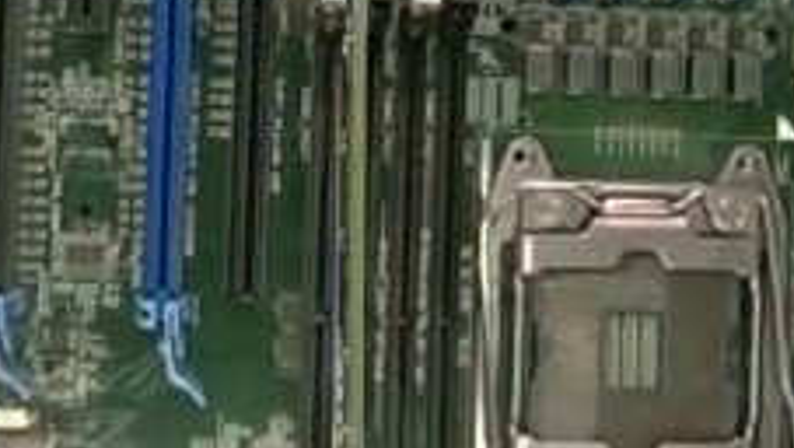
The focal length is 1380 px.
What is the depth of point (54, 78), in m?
0.34
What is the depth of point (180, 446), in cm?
33.5
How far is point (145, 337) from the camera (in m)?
0.34
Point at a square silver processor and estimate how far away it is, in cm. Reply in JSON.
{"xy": [631, 393], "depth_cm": 33.7}
